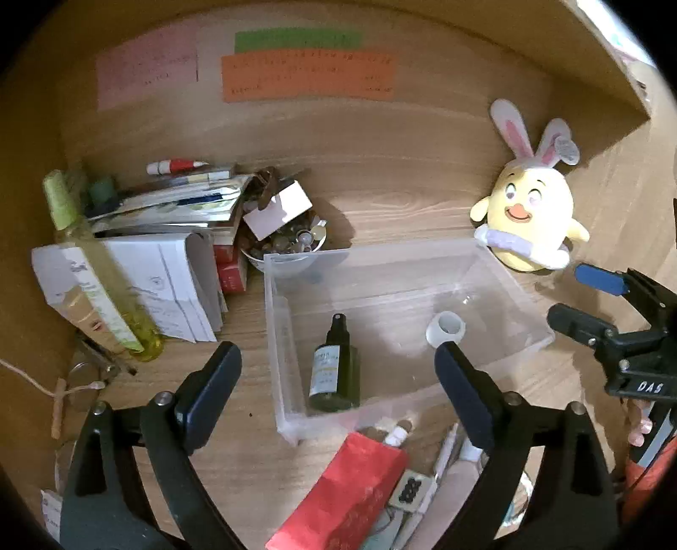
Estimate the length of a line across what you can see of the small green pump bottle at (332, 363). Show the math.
Actual size ≈ 3.8 cm
Opposite edges: (313, 363), (358, 363)
Size in the image = 358 - 313 = 45 px
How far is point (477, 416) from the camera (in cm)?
6.7
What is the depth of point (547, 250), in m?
0.283
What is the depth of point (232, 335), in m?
0.264
